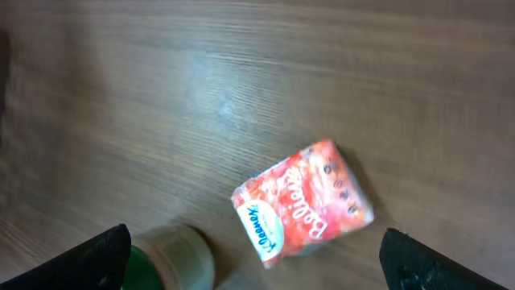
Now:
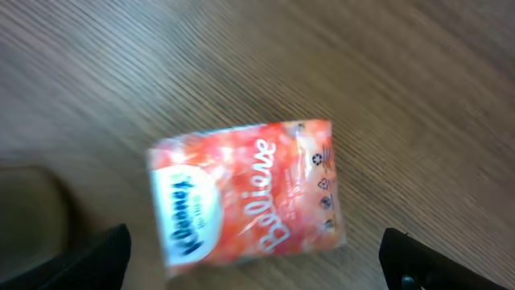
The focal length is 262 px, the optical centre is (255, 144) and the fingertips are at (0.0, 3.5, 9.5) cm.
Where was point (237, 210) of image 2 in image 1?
[289, 217]
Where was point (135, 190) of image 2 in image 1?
[236, 222]
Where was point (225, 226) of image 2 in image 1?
[285, 229]
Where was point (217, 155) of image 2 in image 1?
[266, 188]
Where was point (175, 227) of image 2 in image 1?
[258, 238]
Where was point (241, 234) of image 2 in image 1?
[297, 232]
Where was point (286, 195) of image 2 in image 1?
[316, 199]
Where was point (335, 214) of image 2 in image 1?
[354, 202]
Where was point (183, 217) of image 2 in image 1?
[261, 231]
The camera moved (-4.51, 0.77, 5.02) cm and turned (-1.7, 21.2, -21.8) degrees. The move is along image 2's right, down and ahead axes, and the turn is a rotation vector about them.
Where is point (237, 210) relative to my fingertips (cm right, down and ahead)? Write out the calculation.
Same point in image 1: (289, 217)
Lens distortion: small
With the camera's turn undone = (289, 217) rotated by (1.7, -21.2, 21.8) degrees = (164, 200)
Shift in x = 164 - 237 = -73 px
Pixels from centre = 164 - 255 = -91 px
Depth = (focal length × move right - pixels from centre × move ahead) / shift = (262 × (-4.51) - (-91) × 5.02) / (-73) = (-1181.62 - (-456.82)) / (-73) = -724.8 / (-73) = 9.9 cm
Right of the camera = (x - centre x) × depth / focal length = (237 - 255) × 9.9 / 262 = -0.7 cm
Down from the camera = (y - centre y) × depth / focal length = (210 - 144) × 9.9 / 262 = 2.5 cm
From the fingertips = (right, down, depth) - fingertips = (-0.7, 2.5, 9.9) - (0.0, 3.5, 9.5) = (-0.7, -1.0, 0.4) cm
Would the fingertips close on that exact spot? maybe
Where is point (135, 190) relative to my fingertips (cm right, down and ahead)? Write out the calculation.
Same point in image 1: (236, 222)
Lens distortion: small
With the camera's turn undone = (236, 222) rotated by (1.7, -21.2, 21.8) degrees = (103, 189)
Shift in x = 103 - 135 = -32 px
Pixels from centre = 103 - 255 = -152 px
Depth = (focal length × move right - pixels from centre × move ahead) / shift = (262 × (-4.51) - (-152) × 5.02) / (-32) = (-1181.62 - (-763.04)) / (-32) = -418.58 / (-32) = 13.1 cm
Right of the camera = (x - centre x) × depth / focal length = (135 - 255) × 13.1 / 262 = -6.0 cm
Down from the camera = (y - centre y) × depth / focal length = (190 - 144) × 13.1 / 262 = 2.3 cm
From the fingertips = (right, down, depth) - fingertips = (-6.0, 2.3, 13.1) - (0.0, 3.5, 9.5) = (-6.0, -1.2, 3.6) cm
Would the fingertips close on that exact spot? no
